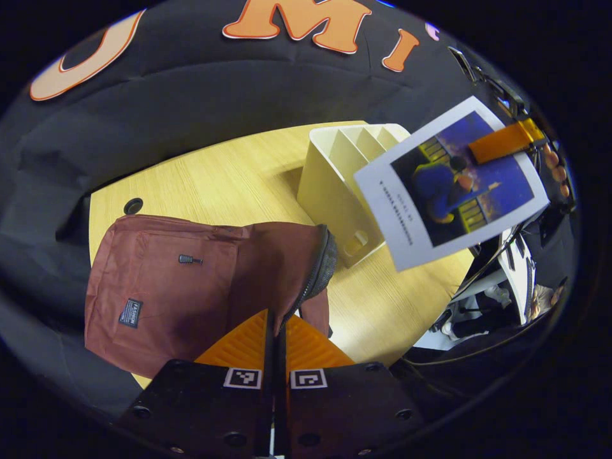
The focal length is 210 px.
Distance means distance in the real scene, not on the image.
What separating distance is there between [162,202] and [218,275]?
25.5 centimetres

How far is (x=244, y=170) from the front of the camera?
0.460 m

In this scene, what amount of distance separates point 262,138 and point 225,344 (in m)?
0.592

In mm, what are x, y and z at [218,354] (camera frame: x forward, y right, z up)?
(75, -39, -70)

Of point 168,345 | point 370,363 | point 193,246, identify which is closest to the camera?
point 370,363

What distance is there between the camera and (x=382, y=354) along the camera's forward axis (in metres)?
0.320

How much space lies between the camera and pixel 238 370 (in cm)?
6.1

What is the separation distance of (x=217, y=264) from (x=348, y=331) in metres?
0.270

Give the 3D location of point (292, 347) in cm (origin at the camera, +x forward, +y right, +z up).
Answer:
(9.0, -0.4, -7.0)

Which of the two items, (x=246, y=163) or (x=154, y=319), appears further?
(x=246, y=163)

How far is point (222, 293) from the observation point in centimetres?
25.7

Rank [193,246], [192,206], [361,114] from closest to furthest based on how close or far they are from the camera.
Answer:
[193,246] → [192,206] → [361,114]

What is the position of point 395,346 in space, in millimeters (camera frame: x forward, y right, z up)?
(334, 203, -271)

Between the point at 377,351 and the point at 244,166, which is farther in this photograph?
the point at 244,166

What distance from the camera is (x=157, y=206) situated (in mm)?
355

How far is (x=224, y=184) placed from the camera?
1.398 ft

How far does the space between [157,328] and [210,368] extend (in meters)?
0.229

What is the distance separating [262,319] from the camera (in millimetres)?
120

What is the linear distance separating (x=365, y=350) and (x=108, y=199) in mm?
698

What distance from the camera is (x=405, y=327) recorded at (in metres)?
0.359

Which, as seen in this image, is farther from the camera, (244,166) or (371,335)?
(244,166)

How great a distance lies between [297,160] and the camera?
517mm

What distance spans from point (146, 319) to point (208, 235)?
17.8 cm
